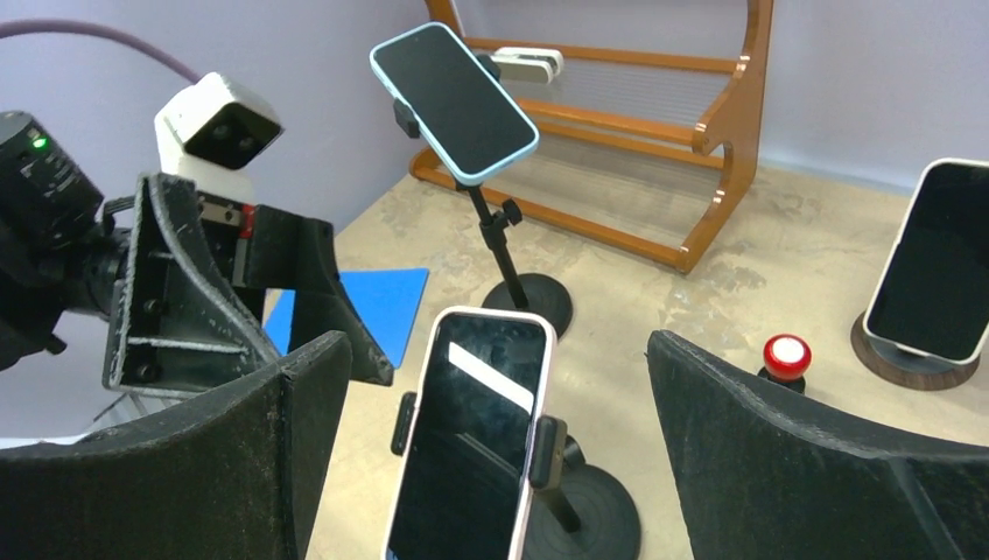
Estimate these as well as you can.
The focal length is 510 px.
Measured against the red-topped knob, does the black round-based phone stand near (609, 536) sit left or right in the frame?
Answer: left
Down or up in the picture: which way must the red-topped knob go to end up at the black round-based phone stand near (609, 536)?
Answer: down
